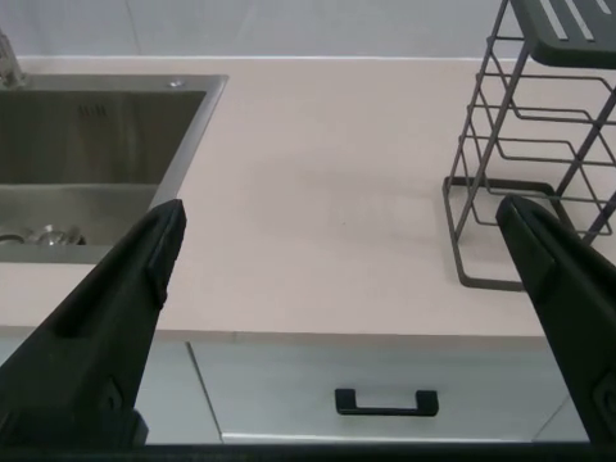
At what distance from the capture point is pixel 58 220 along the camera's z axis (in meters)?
0.663

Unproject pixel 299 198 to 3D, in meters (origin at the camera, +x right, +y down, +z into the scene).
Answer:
(-0.008, -0.035, 0.448)

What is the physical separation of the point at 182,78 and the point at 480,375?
591 millimetres

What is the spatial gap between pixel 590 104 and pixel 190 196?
1.901 ft

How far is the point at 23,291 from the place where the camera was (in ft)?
1.180

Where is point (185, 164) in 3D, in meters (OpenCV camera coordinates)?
(-0.142, -0.077, 0.492)

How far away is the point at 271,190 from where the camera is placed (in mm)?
458

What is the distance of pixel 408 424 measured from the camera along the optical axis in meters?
0.460

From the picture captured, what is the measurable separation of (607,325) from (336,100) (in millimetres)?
574

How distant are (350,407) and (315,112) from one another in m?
0.384

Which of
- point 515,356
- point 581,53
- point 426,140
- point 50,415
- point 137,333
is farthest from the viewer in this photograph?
point 426,140

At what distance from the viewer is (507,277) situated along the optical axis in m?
0.362

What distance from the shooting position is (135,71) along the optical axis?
0.706 meters

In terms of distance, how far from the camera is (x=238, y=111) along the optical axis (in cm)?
59.1

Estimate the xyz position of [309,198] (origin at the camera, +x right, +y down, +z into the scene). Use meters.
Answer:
(0.002, -0.035, 0.448)

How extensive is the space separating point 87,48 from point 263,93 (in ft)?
1.165

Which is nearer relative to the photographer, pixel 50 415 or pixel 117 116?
pixel 50 415

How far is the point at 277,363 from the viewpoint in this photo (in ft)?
1.220

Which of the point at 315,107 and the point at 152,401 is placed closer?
the point at 152,401

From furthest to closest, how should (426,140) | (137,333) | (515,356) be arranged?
(426,140)
(515,356)
(137,333)

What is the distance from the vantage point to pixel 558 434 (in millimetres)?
475

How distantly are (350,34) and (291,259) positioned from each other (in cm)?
51.2
